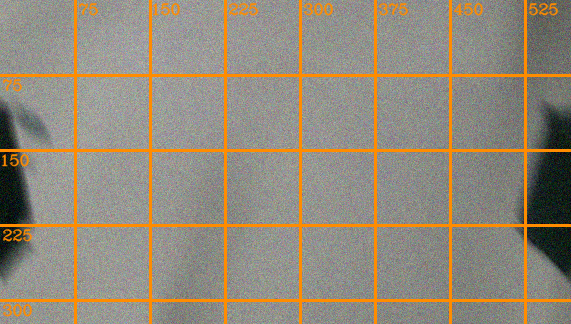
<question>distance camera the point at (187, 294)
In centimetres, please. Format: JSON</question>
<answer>{"result_cm": 18}</answer>
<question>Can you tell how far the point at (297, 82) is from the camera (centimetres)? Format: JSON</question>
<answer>{"result_cm": 22}</answer>
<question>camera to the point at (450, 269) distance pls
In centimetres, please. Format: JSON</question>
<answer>{"result_cm": 19}</answer>
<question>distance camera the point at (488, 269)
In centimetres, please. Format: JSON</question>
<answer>{"result_cm": 20}</answer>
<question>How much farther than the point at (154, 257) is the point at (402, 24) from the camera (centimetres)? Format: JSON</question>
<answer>{"result_cm": 6}</answer>
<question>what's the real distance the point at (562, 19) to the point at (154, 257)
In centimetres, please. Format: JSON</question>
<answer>{"result_cm": 22}</answer>
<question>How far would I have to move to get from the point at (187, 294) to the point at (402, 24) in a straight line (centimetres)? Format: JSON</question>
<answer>{"result_cm": 15}</answer>
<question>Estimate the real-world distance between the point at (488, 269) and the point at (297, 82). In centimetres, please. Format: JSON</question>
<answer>{"result_cm": 11}</answer>
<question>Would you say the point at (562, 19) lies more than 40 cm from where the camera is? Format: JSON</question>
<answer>{"result": false}</answer>
